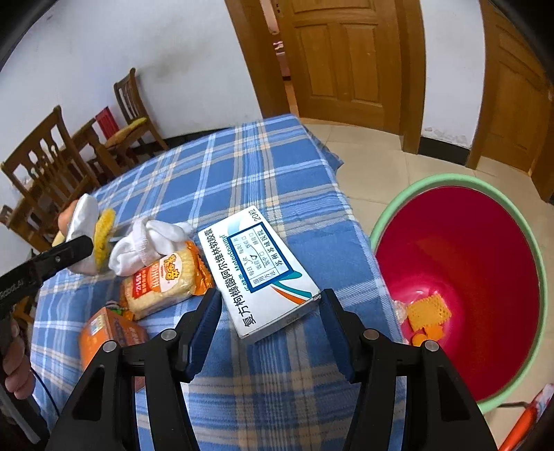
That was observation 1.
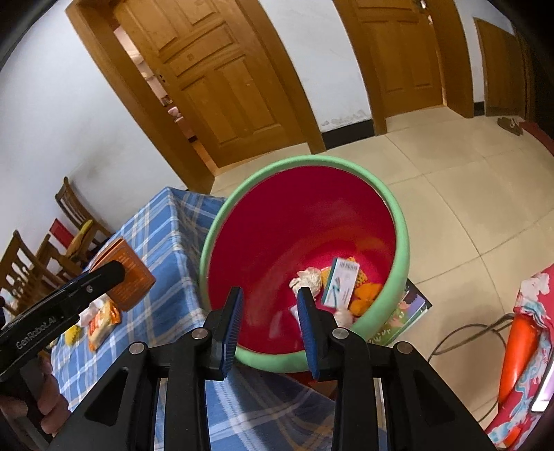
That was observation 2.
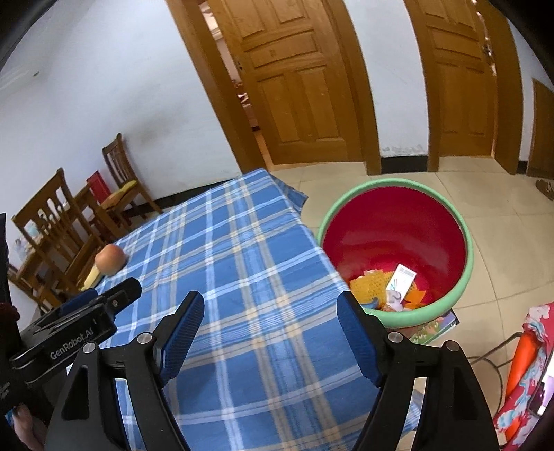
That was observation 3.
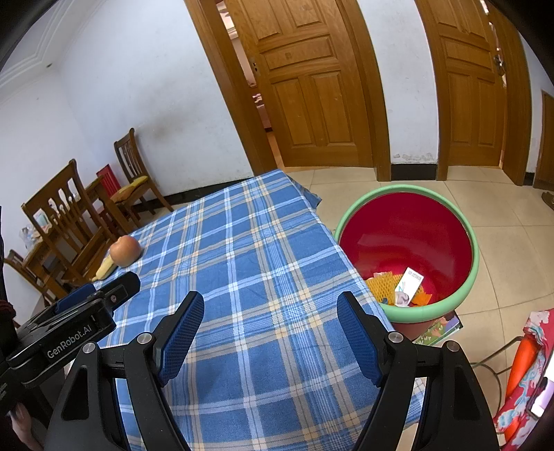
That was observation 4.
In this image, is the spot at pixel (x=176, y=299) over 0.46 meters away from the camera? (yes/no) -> no
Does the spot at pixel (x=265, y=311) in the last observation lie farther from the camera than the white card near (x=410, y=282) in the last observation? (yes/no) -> no
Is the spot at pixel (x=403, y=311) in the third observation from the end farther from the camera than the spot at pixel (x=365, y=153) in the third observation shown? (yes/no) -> no
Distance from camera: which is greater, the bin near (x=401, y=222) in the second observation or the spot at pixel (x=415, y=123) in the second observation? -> the spot at pixel (x=415, y=123) in the second observation
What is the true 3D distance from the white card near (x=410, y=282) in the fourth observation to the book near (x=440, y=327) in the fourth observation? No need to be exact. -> 0.14 meters
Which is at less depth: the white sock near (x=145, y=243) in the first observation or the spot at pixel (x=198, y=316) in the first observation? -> the spot at pixel (x=198, y=316) in the first observation
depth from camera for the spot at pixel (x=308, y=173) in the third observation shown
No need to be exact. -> 1.54 meters
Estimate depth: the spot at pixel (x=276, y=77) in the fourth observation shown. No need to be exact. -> 1.26 meters
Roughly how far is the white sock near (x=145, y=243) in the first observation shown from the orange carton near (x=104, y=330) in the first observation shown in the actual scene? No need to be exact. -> 0.08 meters
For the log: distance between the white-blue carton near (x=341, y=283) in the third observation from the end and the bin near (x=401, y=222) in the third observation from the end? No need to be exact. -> 0.24 meters
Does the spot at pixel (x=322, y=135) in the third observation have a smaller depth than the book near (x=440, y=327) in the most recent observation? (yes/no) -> no
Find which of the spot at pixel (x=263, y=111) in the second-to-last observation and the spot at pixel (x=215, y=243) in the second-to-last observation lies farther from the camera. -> the spot at pixel (x=263, y=111) in the second-to-last observation
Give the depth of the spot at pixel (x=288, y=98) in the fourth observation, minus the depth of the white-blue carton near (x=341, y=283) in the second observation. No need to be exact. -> 0.99 meters
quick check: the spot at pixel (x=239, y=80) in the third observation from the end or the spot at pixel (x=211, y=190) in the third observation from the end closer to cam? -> the spot at pixel (x=239, y=80) in the third observation from the end
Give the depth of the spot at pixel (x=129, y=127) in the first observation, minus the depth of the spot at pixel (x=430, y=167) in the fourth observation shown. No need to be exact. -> 0.19 meters
